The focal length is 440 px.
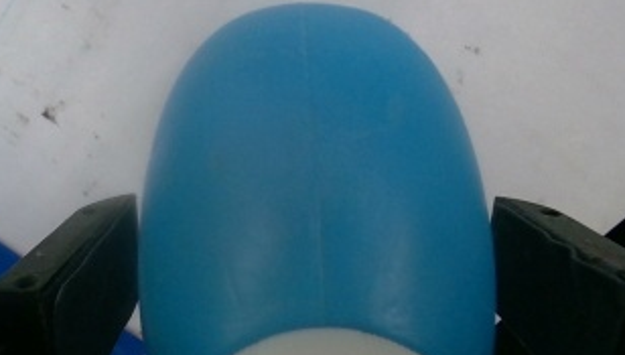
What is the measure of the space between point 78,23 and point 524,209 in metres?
0.20

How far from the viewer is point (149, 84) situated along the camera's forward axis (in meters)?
0.20

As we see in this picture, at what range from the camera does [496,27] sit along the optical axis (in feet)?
0.68

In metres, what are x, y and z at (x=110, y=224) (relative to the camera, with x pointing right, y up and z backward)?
(-0.040, -0.009, -0.083)

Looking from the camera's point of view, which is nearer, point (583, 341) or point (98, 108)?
point (583, 341)

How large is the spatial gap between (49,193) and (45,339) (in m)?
0.18

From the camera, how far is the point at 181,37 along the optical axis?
19.8cm

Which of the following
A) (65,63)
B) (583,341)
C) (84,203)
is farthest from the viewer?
(84,203)

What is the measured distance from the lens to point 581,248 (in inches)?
3.09

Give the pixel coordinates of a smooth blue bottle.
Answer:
(315, 195)

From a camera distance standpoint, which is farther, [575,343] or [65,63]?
[65,63]

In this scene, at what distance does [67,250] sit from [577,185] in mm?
238

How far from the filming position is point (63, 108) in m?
0.20

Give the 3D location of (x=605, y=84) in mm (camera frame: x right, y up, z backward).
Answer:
(135, 43, -219)

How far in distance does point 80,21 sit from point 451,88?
175mm

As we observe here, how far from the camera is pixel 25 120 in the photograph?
0.20m

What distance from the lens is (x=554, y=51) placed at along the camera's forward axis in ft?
0.70

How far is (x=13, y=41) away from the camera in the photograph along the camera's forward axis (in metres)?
0.19
